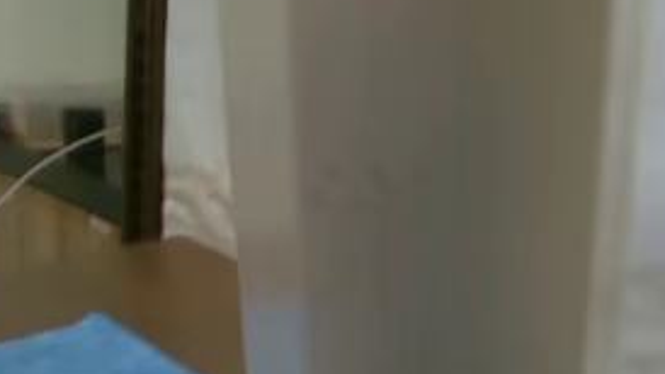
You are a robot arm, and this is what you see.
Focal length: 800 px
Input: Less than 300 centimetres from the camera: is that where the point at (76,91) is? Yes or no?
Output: Yes
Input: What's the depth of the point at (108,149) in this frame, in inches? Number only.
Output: 54
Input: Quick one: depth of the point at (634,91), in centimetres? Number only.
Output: 52
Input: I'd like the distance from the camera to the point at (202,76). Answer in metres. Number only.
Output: 0.95
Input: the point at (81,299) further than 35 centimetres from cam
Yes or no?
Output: Yes
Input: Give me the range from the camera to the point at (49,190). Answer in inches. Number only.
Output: 54
